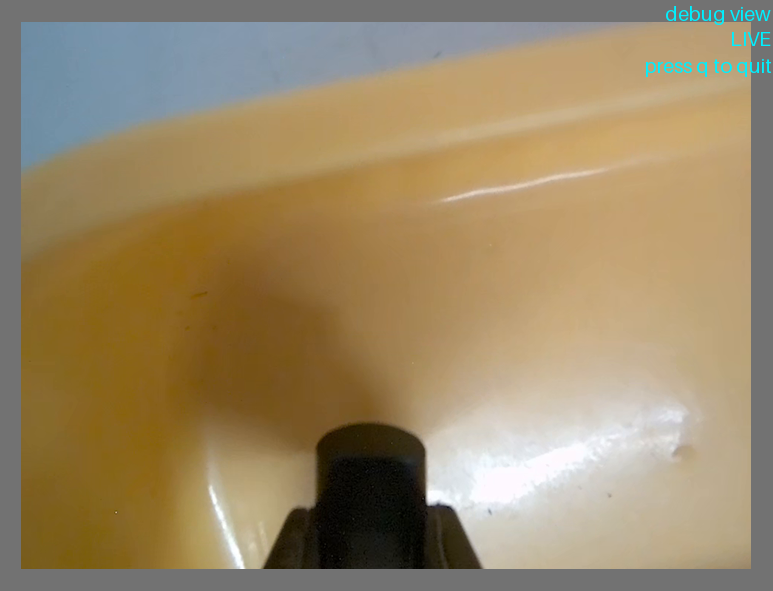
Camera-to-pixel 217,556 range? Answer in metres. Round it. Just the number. 0.12
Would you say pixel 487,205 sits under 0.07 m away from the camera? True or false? False.
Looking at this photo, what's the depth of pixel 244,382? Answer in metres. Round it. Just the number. 0.11
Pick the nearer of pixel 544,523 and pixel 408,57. pixel 408,57
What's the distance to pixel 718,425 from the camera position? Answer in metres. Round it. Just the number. 0.11
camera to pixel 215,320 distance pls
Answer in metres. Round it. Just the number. 0.11
